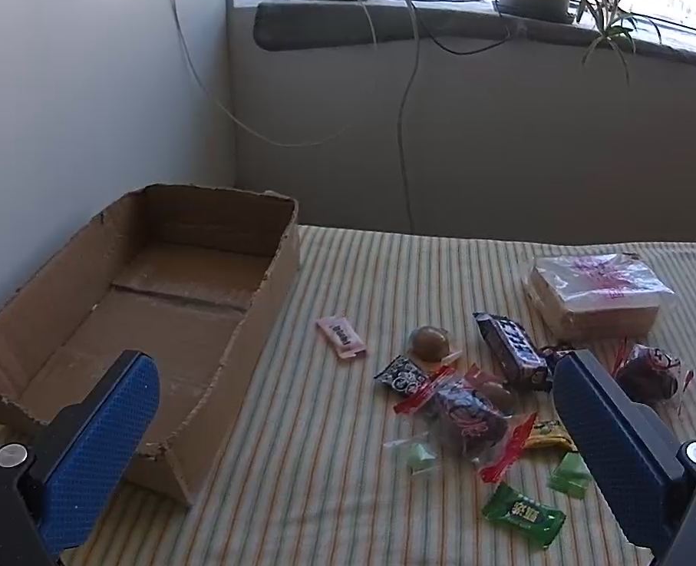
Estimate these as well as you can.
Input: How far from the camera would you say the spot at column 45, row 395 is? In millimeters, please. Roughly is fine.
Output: 280 millimeters
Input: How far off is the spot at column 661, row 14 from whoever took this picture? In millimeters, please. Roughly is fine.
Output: 1147 millimeters
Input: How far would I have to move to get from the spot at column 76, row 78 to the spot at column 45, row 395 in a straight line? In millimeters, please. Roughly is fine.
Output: 276 millimeters
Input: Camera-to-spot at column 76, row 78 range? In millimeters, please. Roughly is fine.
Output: 350 millimeters
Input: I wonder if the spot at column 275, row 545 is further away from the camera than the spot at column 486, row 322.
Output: no
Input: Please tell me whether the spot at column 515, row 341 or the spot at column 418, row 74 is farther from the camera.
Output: the spot at column 418, row 74
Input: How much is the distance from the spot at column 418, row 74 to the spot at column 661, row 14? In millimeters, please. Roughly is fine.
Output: 1200 millimeters
